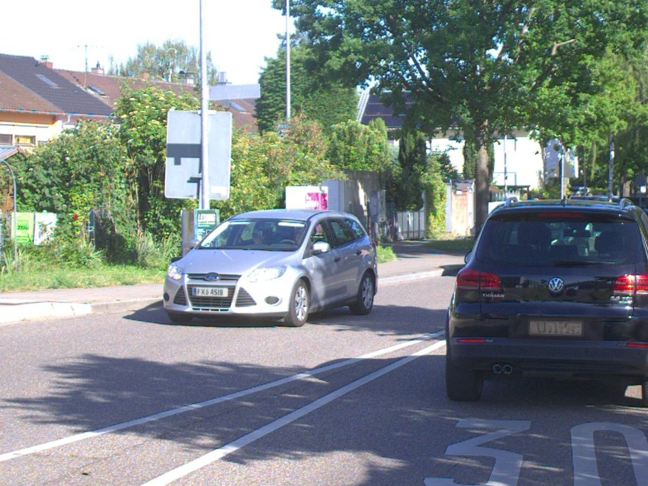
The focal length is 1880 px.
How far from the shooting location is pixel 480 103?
58.7 metres

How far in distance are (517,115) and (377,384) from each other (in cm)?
4326

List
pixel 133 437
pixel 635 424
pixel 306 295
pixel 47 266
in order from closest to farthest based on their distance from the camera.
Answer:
pixel 133 437 < pixel 635 424 < pixel 306 295 < pixel 47 266

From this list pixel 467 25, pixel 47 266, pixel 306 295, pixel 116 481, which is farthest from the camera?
pixel 467 25

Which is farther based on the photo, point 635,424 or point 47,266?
point 47,266

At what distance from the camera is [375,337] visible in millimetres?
21428

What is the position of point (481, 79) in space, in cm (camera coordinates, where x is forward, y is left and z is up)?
(6011, -505, 520)

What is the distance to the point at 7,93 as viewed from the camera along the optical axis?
238 feet

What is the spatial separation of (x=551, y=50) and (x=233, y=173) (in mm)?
25476

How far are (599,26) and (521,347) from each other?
46.0m

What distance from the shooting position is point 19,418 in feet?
42.9

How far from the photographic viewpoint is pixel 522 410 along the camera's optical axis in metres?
14.3

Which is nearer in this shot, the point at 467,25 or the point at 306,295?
the point at 306,295

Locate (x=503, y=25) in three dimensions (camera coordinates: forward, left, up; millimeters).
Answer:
(55512, -5323, 6398)

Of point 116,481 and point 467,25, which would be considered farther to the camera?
point 467,25

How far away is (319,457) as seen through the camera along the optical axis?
11.5 metres

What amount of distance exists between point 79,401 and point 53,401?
21 centimetres

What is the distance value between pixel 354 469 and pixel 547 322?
351cm

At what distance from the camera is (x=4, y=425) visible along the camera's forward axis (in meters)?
12.7

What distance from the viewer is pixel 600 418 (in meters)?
14.0

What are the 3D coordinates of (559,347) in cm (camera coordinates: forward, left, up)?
(1411, -178, -78)

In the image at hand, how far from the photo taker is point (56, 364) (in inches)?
682

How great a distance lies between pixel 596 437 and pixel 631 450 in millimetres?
810
